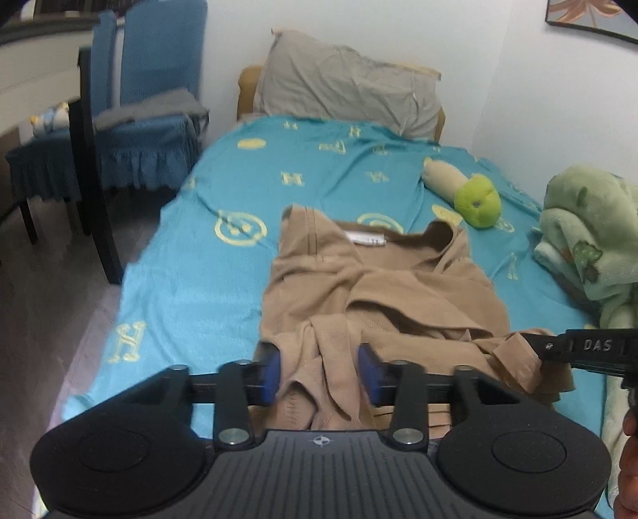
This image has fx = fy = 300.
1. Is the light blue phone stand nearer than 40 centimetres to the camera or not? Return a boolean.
I can't see the light blue phone stand here.
2. Can you see the grey pillow? Return a boolean.
True
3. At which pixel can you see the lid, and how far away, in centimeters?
I can't see the lid here.
4. How far apart are point [144, 244] and the teal bedsheet @ [223, 288] in real space, point to point? No need to be exact. Reply in plain English.
Roughly 83 centimetres in a straight line.
5. Locate the tan shirt and estimate the distance from the camera (centimeters).
[383, 288], 24 centimetres
